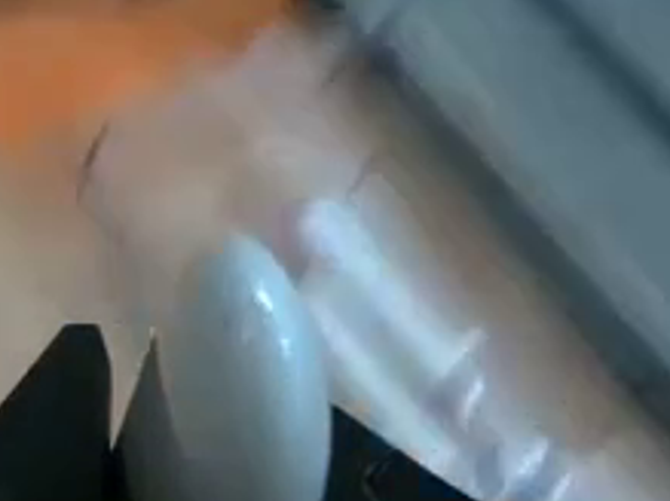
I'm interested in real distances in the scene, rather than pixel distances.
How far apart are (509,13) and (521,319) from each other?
4.583ft

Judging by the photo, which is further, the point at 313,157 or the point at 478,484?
the point at 313,157

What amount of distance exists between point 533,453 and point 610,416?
0.130ft

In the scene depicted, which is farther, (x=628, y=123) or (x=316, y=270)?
(x=628, y=123)

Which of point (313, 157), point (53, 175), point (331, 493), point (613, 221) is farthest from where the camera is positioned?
point (613, 221)

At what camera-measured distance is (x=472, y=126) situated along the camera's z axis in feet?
1.496

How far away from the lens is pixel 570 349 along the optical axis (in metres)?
0.439

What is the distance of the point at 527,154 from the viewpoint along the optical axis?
45.8 centimetres

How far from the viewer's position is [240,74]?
0.444 meters

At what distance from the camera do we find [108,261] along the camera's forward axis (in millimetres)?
381

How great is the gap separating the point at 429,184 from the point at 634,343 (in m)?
0.100

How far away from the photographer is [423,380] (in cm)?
40.4

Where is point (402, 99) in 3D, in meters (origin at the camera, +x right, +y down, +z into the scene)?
(0.028, -0.067, 0.462)

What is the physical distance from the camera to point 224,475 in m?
0.071

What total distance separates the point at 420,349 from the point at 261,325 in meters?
0.338

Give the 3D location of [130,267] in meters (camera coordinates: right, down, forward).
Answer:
(-0.079, 0.007, 0.383)

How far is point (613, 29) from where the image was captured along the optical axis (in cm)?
182.0

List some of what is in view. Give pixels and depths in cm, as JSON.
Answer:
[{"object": "silver utensil", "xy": [227, 386], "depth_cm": 7.1}]
